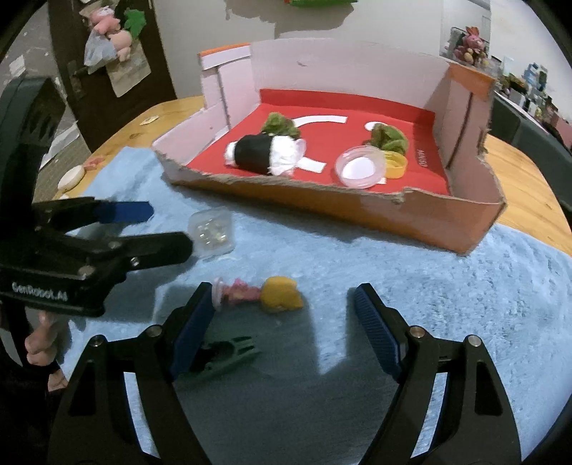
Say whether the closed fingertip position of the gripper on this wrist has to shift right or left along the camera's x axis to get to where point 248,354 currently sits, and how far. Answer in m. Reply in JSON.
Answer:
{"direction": "left", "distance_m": 0.018}

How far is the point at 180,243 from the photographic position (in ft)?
0.36

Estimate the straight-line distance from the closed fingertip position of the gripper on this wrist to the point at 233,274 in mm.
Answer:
33

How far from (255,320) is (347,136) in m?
0.21

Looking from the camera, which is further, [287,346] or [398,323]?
[287,346]

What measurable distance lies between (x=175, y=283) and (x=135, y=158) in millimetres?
232

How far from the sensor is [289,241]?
5.58 inches

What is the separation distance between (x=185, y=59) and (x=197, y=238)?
1.57m

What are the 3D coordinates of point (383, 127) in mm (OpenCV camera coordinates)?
(94, -96, 178)

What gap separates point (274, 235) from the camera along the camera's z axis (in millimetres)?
145

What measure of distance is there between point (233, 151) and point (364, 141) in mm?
137

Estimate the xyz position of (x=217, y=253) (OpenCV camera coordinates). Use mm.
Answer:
(-44, 16, 142)

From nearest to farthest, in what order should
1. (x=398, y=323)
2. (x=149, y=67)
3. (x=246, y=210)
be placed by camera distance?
1. (x=398, y=323)
2. (x=246, y=210)
3. (x=149, y=67)

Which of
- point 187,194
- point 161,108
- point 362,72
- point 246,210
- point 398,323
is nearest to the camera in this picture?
point 398,323

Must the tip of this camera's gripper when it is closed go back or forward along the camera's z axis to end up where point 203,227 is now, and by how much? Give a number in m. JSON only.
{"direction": "forward", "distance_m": 0.027}

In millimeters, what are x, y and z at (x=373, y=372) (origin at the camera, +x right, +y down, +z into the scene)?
(45, 72, 87)

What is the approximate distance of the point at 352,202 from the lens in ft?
0.36

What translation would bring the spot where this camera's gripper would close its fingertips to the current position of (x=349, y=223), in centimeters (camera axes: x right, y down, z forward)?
(4.2, -4.0, 1.4)

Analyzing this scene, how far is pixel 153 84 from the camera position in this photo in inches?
41.69

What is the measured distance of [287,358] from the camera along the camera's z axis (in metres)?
0.10

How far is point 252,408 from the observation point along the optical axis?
0.267 feet

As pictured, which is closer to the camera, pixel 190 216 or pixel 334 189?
pixel 334 189

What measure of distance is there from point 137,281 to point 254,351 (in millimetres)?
102

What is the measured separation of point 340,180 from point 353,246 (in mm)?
59

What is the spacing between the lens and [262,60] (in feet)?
0.80

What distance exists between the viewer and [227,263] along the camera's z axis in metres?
0.14
